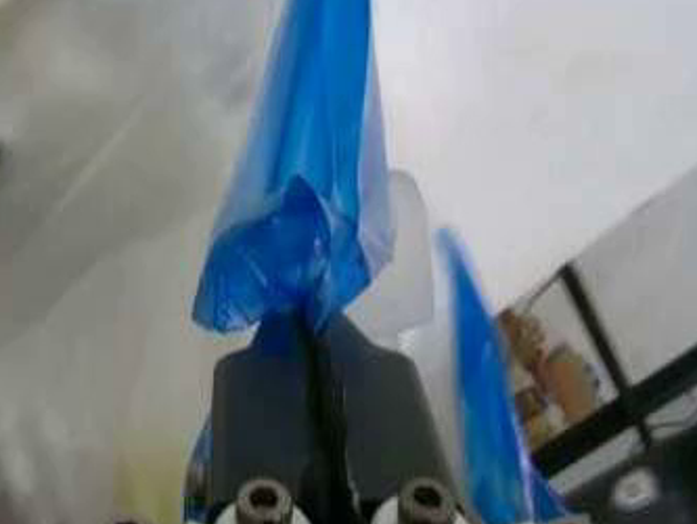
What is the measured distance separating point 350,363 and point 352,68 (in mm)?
48

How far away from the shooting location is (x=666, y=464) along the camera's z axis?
2.519 ft

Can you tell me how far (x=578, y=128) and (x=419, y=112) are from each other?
16.0cm

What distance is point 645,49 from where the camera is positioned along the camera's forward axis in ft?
1.970

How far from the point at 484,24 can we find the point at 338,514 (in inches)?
18.51

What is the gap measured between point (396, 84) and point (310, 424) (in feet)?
1.453

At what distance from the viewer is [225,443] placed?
0.330ft

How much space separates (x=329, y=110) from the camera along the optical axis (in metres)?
0.135

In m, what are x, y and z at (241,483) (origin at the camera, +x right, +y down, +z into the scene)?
(-0.015, 0.023, 0.094)

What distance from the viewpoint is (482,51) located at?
0.541 meters

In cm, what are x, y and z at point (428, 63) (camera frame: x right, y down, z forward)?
(5.7, -10.9, 53.0)

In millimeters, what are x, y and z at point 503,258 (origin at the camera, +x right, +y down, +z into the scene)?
(150, -1, 702)

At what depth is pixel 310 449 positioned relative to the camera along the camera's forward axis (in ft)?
0.333

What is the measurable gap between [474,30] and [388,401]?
448 mm

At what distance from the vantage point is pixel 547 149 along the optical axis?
63.2 centimetres

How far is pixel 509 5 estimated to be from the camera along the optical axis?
0.527 metres

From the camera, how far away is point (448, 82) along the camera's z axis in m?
0.548
